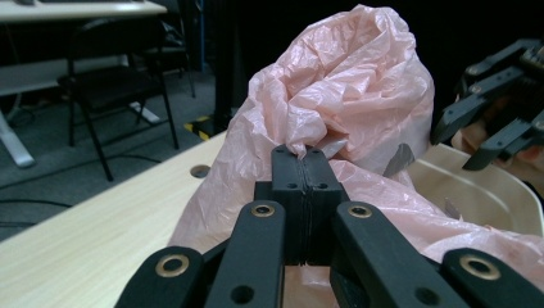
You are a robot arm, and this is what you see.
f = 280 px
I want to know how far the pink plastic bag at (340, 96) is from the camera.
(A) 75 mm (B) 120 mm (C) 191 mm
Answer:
(B) 120 mm
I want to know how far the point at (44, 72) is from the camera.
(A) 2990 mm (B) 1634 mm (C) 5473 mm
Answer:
(B) 1634 mm
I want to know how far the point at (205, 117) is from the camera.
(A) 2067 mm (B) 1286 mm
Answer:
(A) 2067 mm
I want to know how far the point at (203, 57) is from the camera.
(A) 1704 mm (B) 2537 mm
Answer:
(B) 2537 mm
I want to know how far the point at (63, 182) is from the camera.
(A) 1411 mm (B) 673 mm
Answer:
(A) 1411 mm
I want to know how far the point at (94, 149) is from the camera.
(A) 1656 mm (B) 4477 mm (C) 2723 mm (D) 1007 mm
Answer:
(A) 1656 mm
